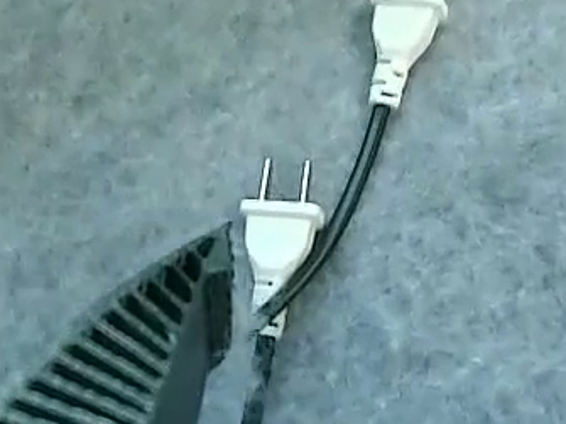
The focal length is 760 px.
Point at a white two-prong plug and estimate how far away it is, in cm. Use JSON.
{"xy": [281, 225], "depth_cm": 24.3}
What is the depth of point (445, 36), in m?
0.274
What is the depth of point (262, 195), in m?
0.257
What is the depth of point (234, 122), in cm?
27.6
